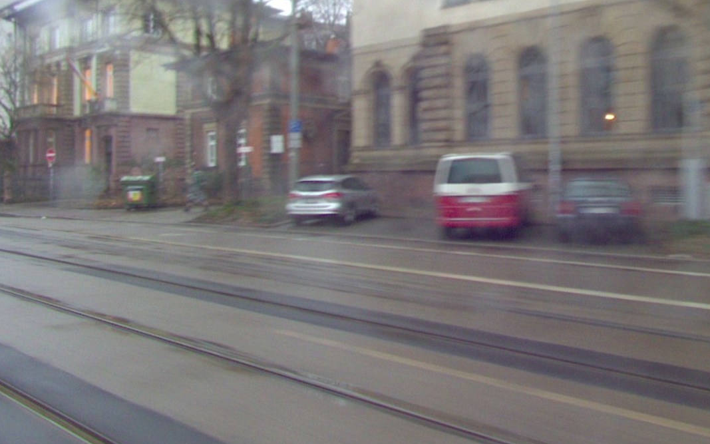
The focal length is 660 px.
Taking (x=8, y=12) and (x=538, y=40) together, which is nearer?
(x=538, y=40)

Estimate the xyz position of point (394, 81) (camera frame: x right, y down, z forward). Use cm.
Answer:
(157, -540, 2596)

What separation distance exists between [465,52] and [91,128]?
29453 mm

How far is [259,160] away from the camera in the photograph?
32521 millimetres

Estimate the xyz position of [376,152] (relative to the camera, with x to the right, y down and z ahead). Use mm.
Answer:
(903, -2733, 26779)

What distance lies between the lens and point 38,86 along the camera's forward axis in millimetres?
42315

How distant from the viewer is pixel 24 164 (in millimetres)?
47049

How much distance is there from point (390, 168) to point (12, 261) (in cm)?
1559

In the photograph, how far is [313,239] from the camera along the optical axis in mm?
16736

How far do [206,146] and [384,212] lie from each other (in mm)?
14625

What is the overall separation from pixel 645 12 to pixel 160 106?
3219 cm

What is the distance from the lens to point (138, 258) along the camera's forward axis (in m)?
12.4

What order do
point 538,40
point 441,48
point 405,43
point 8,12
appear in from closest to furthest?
point 538,40, point 441,48, point 405,43, point 8,12

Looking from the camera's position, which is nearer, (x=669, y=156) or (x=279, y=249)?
(x=279, y=249)

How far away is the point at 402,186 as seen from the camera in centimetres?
2568

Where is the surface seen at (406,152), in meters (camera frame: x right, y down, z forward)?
(2.05, -2.65, 25.71)

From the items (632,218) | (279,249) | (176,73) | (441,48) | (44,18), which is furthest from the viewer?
(44,18)

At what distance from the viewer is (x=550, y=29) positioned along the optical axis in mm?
20070

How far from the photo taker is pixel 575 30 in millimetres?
19460

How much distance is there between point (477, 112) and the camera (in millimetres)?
22690

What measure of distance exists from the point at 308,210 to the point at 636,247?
9.60 metres

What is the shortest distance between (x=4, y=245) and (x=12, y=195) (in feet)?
101

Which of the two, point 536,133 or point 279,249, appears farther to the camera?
point 536,133
